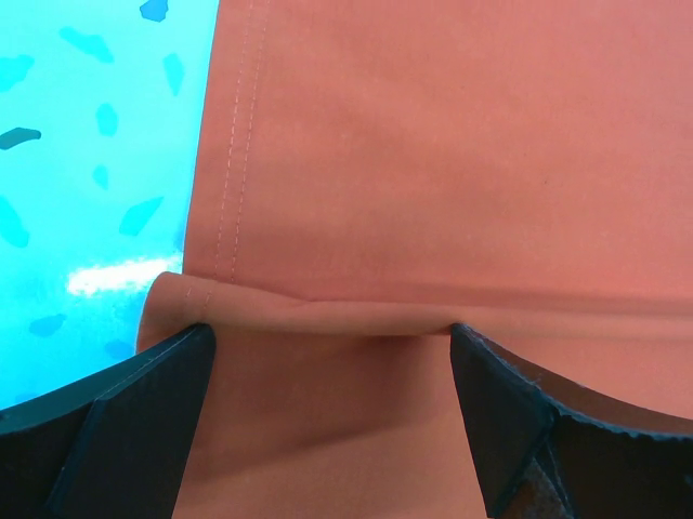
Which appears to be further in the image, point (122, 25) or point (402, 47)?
point (402, 47)

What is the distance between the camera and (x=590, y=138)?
0.617 feet

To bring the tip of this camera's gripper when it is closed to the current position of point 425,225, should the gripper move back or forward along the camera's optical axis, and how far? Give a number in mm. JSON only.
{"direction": "forward", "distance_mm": 21}

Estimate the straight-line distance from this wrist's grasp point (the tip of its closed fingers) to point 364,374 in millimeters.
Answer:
26

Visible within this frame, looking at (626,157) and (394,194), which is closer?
(394,194)

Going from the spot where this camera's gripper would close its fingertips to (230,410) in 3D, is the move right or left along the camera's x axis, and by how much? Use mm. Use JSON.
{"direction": "left", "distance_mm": 36}

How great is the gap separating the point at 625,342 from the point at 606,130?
97 mm

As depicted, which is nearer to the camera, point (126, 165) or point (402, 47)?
point (126, 165)

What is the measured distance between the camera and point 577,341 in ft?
0.609

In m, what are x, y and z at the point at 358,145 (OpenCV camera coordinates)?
(0.002, -0.046, 0.164)

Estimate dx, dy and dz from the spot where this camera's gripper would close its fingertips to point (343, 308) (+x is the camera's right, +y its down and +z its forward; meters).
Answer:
(0.005, -0.007, 0.009)

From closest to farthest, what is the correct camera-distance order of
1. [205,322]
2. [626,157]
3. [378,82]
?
1. [205,322]
2. [378,82]
3. [626,157]

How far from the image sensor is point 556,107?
184 millimetres

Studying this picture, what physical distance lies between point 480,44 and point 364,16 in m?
0.051

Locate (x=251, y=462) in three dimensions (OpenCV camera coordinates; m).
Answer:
(-0.037, 0.073, 0.153)

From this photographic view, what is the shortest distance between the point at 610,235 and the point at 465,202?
73mm

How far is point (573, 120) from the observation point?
0.610 ft

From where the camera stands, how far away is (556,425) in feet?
0.240

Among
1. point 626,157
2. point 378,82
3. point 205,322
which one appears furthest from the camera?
point 626,157

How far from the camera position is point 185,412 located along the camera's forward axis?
12.1 centimetres

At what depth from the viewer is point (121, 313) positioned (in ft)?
0.481

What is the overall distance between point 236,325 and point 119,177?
6.6 cm

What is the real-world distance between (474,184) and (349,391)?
3.85 inches

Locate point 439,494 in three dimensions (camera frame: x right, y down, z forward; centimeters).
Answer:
(3.5, 9.4, 17.0)

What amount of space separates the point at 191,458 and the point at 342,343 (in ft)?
0.220

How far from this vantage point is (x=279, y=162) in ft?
0.514

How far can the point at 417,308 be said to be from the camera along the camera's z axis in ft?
0.541
